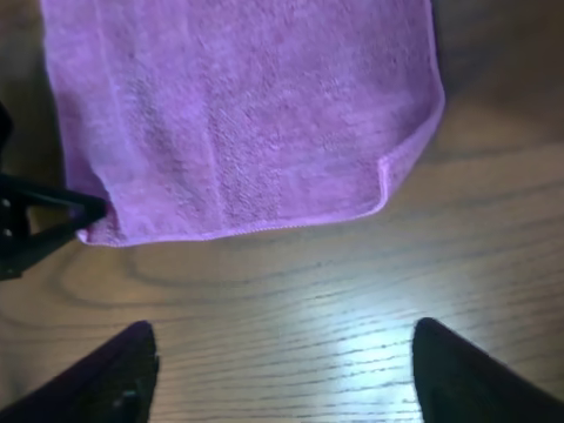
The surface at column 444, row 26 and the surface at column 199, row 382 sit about 283 mm from each other.
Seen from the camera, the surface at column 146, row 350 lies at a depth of 92 mm.
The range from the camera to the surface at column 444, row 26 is 195 mm.
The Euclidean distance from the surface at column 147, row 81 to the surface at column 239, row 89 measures 78 mm.
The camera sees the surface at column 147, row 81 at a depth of 276 mm.
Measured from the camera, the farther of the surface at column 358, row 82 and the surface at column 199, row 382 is the surface at column 199, row 382.
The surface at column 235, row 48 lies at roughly 243 mm from the camera.
